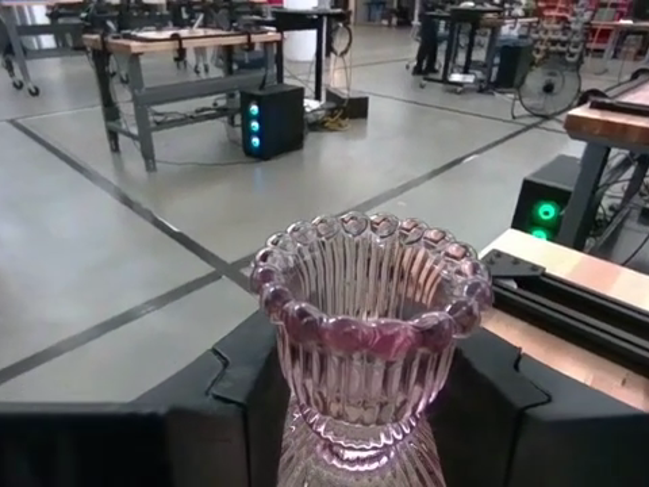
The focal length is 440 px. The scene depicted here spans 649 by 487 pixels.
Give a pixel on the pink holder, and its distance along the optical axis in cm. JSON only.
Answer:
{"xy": [369, 337], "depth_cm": 6.4}

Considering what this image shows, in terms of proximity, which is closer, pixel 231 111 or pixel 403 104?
pixel 231 111

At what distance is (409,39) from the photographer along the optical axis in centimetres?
605.9

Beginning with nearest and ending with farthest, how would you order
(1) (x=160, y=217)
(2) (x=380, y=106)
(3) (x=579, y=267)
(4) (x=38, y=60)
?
(3) (x=579, y=267)
(1) (x=160, y=217)
(2) (x=380, y=106)
(4) (x=38, y=60)

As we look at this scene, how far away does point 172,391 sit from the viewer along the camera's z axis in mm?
62

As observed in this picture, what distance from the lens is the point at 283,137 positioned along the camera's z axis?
332.5 centimetres

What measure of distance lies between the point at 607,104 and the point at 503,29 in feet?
13.110

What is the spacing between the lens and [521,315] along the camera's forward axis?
0.429m

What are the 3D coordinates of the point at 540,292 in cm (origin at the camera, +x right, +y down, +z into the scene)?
(21.8, 5.0, 44.9)

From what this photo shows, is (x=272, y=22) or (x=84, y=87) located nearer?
(x=272, y=22)

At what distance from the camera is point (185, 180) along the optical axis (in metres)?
2.908

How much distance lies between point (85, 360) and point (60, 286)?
0.543 metres

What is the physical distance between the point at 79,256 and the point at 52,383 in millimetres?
835

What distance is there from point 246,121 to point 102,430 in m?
3.379

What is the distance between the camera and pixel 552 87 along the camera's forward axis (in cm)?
414.3

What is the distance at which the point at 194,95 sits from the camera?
325.2 centimetres

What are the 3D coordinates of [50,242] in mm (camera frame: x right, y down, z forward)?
(-1409, -4, 2198)

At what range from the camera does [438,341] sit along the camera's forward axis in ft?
0.219
